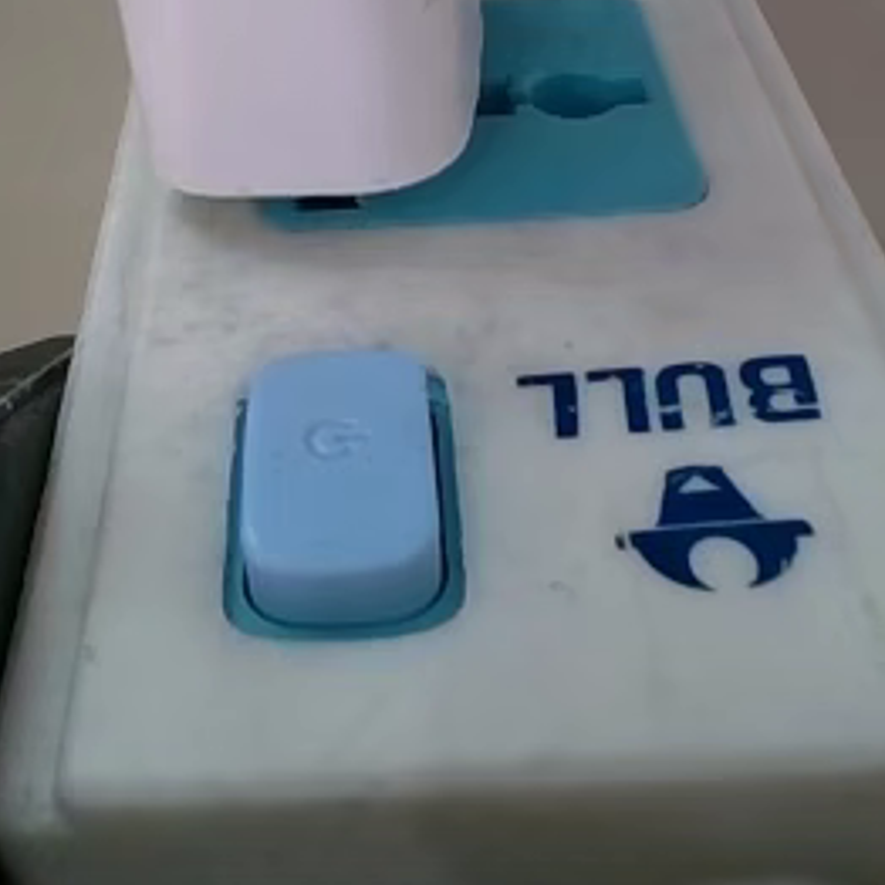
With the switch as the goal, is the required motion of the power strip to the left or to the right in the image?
Left
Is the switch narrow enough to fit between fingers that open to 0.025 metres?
Yes
